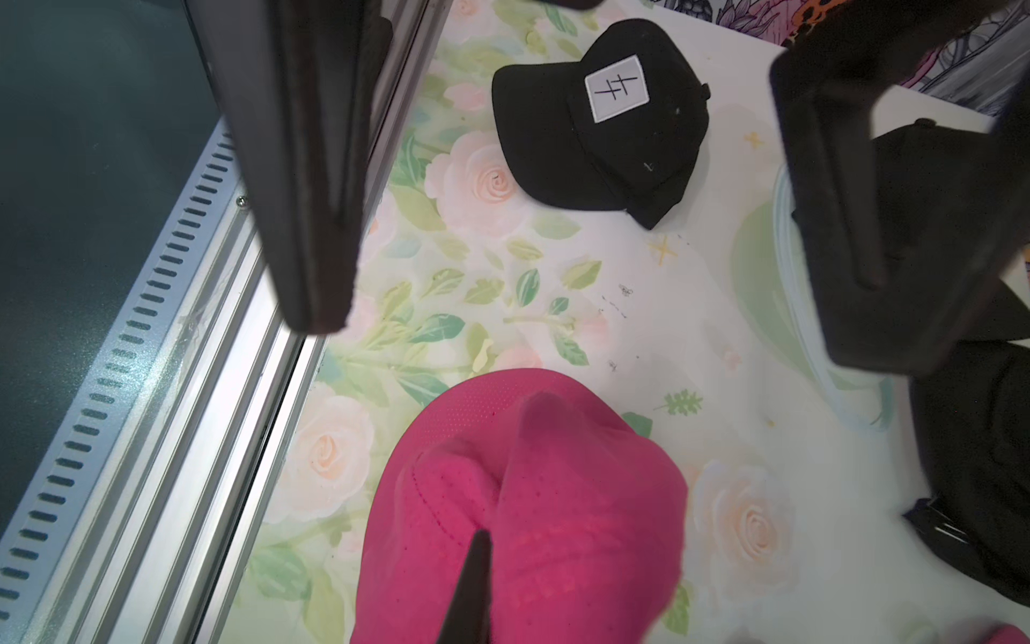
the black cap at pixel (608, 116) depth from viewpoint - 13 inches.
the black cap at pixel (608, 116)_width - 8 inches.
